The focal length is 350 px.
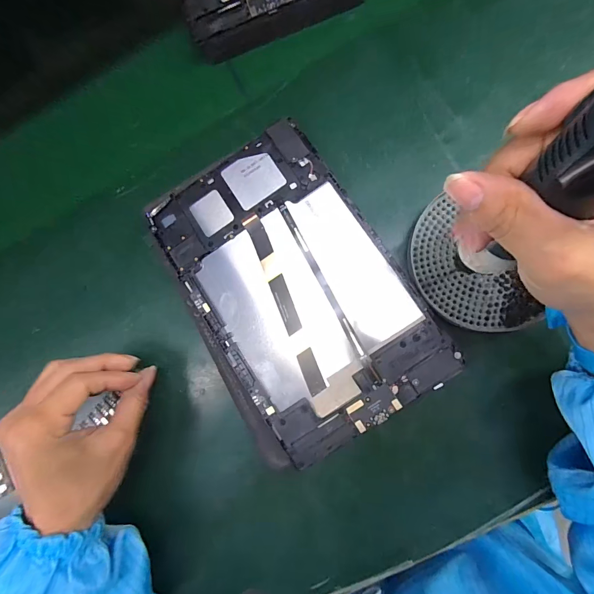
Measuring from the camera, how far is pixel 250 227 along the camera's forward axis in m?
0.285

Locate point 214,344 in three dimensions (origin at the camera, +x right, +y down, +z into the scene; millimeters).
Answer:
(-66, 38, 285)

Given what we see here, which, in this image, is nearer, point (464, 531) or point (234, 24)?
point (464, 531)

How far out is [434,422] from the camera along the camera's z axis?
0.271 m

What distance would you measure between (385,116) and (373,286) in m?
0.144

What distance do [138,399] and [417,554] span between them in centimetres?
23.8

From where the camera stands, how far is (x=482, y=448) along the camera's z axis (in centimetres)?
26.5

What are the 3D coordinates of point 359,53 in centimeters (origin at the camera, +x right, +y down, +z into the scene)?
(5.4, -21.0, 30.4)

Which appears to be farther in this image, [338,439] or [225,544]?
[225,544]

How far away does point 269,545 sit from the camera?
0.924 ft

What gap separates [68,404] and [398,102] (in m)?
0.329

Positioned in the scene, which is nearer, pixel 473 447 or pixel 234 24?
pixel 473 447

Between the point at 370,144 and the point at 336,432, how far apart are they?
0.234 meters

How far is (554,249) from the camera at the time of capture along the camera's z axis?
0.462ft

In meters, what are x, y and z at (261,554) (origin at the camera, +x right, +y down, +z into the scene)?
(-0.029, 0.207, 0.283)

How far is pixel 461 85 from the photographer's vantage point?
0.282 m

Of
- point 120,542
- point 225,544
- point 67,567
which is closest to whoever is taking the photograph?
point 67,567

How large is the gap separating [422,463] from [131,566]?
8.85 inches

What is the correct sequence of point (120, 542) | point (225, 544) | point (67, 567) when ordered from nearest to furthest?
point (67, 567)
point (120, 542)
point (225, 544)

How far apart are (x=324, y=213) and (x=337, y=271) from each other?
0.157 feet

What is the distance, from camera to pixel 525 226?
142mm

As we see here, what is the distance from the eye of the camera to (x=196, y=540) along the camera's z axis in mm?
299

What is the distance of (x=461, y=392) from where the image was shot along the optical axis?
271 millimetres
